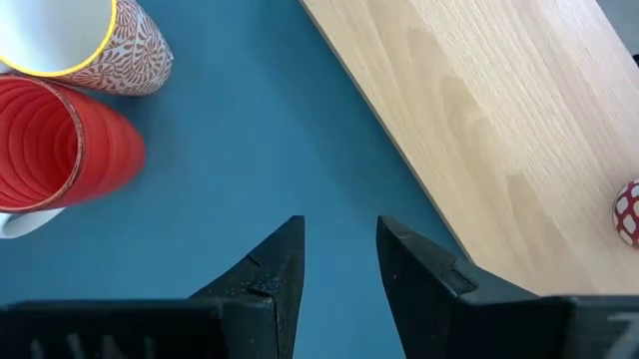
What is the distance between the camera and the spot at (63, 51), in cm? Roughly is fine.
21 cm
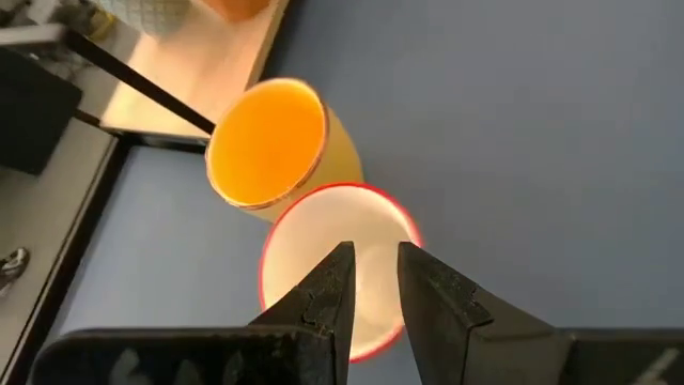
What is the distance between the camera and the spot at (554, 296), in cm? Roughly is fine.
22 cm
